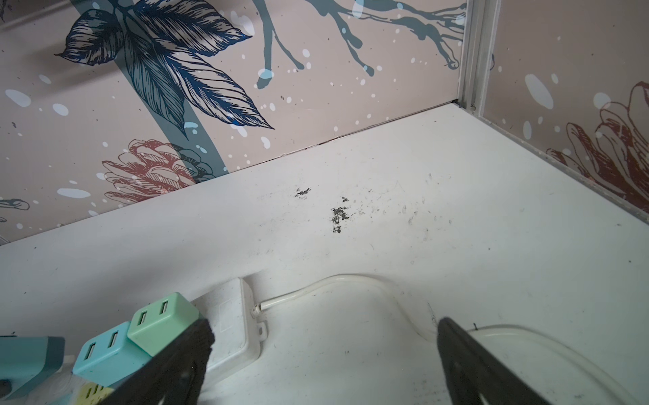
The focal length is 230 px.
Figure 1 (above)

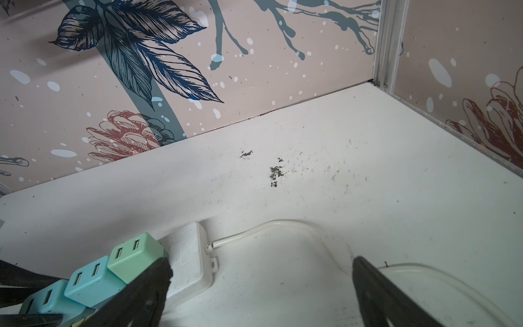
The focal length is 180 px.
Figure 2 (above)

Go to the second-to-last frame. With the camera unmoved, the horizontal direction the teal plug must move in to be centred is right.
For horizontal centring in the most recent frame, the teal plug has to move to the right.
